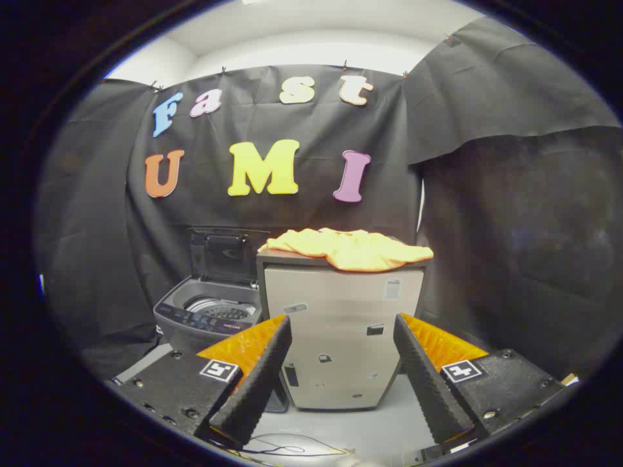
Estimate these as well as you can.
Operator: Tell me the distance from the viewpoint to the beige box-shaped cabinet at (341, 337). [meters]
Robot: approximately 0.445 meters
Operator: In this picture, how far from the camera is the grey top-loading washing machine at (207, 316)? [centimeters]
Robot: approximately 52.4 centimeters
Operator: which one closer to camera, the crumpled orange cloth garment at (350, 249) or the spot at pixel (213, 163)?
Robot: the crumpled orange cloth garment at (350, 249)
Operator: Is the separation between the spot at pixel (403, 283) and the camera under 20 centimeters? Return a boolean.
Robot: false
